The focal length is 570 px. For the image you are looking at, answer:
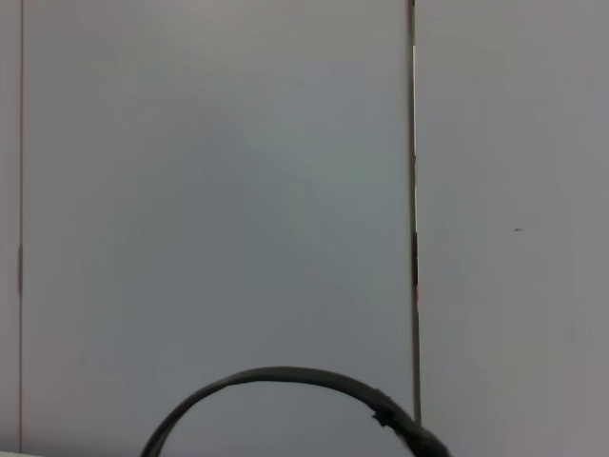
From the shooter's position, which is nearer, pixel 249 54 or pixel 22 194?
pixel 249 54

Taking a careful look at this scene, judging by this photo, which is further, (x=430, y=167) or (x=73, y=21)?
(x=73, y=21)

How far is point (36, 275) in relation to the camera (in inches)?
22.43

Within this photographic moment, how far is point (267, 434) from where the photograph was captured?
48.3 centimetres

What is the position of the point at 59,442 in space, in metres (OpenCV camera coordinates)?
(-0.241, 0.203, 0.557)

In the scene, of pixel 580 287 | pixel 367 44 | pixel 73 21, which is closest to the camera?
pixel 580 287

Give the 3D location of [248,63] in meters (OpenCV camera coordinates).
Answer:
(-0.053, -0.144, 0.499)

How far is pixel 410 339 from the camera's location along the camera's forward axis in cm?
44.5

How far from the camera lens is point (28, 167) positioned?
22.67 inches

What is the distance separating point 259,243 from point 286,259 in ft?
0.096

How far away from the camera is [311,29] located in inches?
18.89

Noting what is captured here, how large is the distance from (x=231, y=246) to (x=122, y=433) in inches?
8.09

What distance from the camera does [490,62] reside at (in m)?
0.430

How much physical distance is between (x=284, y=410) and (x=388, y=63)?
0.294 m

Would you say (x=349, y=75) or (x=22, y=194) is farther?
(x=22, y=194)

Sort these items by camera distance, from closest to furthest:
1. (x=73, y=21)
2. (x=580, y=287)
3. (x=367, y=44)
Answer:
(x=580, y=287) < (x=367, y=44) < (x=73, y=21)

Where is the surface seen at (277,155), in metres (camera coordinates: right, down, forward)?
(-0.028, -0.063, 0.487)

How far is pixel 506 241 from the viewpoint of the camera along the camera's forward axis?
422 mm

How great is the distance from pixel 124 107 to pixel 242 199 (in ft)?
0.495

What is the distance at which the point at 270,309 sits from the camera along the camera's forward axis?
48.5 centimetres

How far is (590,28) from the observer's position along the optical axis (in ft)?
1.336

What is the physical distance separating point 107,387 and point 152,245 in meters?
0.141

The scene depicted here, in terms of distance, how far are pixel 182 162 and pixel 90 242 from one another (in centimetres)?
12.3
